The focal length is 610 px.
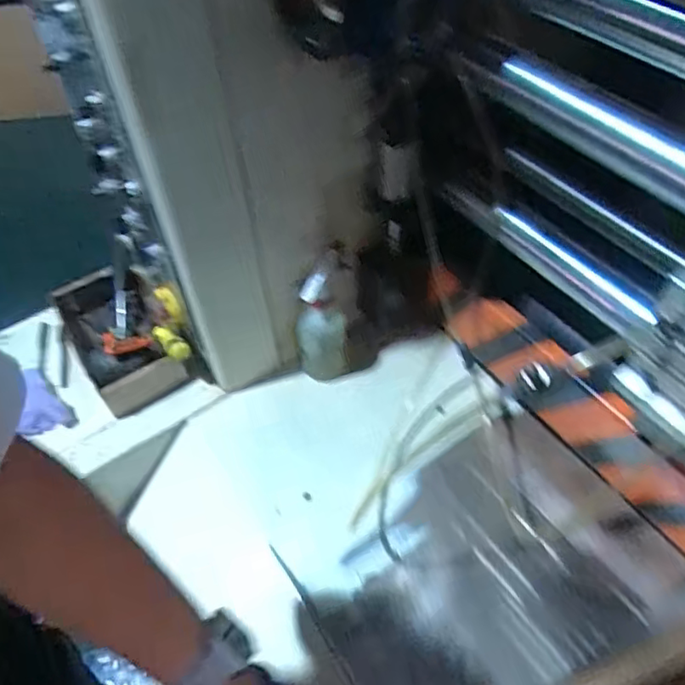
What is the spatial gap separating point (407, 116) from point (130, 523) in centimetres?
62.9

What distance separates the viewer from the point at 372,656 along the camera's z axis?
719mm

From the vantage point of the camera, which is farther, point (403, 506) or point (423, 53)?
point (403, 506)

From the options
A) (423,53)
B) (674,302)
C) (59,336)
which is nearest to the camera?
(674,302)

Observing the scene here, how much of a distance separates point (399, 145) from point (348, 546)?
50.6 cm

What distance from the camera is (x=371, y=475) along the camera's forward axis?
840 millimetres

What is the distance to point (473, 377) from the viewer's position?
0.88 m

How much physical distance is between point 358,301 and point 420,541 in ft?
1.27

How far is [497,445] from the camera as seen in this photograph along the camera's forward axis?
86.6 cm

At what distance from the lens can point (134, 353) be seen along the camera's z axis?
0.90 m

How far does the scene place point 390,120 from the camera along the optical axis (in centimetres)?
68.7

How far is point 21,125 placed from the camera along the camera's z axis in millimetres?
2471

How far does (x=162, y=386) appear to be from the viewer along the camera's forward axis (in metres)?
0.90

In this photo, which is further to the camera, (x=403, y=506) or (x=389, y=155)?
(x=403, y=506)

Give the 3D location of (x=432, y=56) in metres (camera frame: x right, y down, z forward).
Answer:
(0.093, -0.296, 0.619)

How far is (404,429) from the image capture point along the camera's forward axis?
0.86 m

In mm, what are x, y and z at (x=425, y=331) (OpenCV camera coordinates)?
(138, -20, 1017)

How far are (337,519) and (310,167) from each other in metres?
0.46

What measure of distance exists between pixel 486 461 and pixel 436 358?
0.528ft

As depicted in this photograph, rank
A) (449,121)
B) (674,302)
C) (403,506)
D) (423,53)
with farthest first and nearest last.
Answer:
(403,506) → (449,121) → (423,53) → (674,302)

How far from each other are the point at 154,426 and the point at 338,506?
0.995ft

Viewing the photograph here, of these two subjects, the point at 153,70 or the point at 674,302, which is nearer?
the point at 674,302

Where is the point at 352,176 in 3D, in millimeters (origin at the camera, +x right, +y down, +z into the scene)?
(12, -210, 757)
